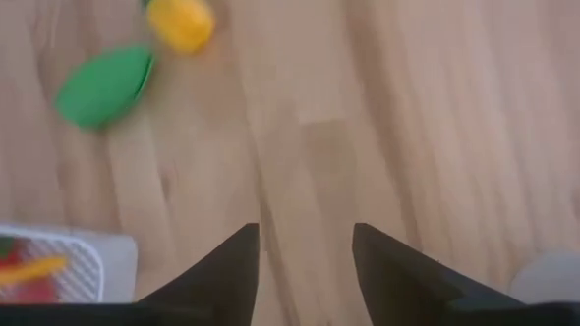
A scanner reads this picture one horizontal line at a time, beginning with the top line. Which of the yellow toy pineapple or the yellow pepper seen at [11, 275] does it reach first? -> the yellow toy pineapple
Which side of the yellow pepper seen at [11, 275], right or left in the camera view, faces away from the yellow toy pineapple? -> left
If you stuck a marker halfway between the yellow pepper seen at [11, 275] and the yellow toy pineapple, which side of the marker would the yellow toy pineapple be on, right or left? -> right
